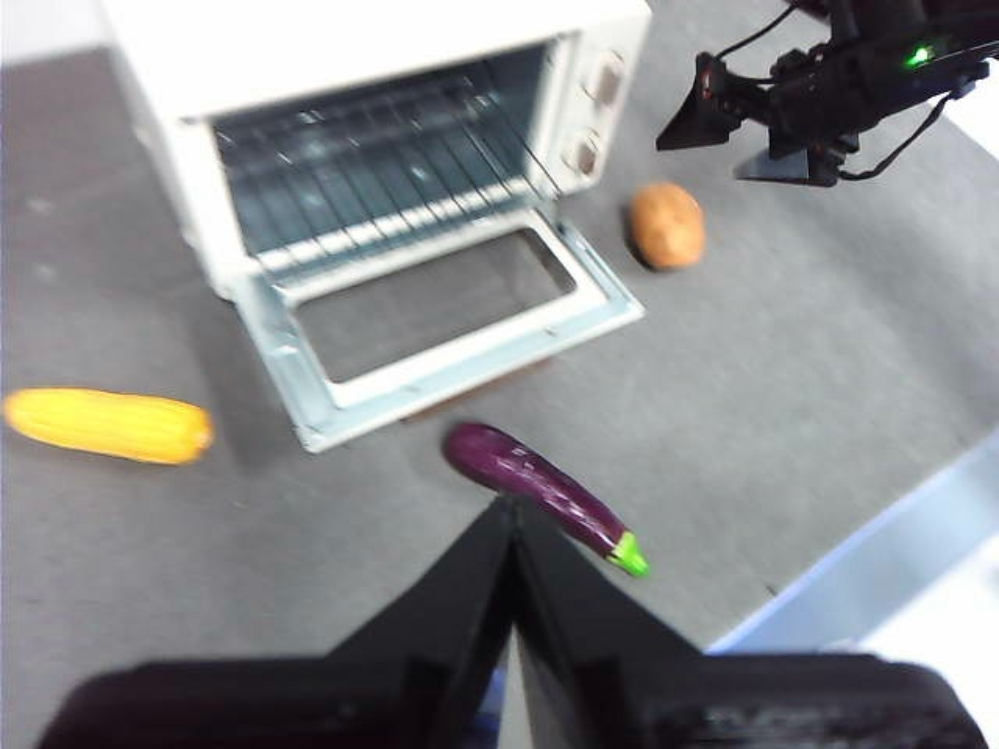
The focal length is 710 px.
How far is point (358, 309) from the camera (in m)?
0.606
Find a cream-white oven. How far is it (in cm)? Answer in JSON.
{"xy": [375, 141], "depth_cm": 66.4}
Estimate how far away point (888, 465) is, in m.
0.595
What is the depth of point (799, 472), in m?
0.581
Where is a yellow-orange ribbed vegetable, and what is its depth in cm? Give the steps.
Pixel: (105, 426)
Edge pixels: (105, 454), (112, 392)
Apparent size = √((112 − 105)² + (454 − 392)²) = 62 px
Actual size ≈ 4.3 cm
Depth = focal length × actual size ÷ apparent size = 710 × 4.3 ÷ 62 = 49.2 cm
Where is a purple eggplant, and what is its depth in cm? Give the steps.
Pixel: (539, 489)
Edge pixels: (447, 431), (637, 545)
Apparent size = √((637 − 447)² + (545 − 431)²) = 222 px
Actual size ≈ 16.0 cm
Depth = focal length × actual size ÷ apparent size = 710 × 16.0 ÷ 222 = 51.2 cm
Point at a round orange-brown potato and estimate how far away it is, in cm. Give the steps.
Pixel: (667, 227)
Edge pixels: (662, 183), (671, 269)
Apparent size = √((671 − 662)² + (269 − 183)²) = 86 px
Actual size ≈ 8.1 cm
Depth = focal length × actual size ÷ apparent size = 710 × 8.1 ÷ 86 = 66.9 cm
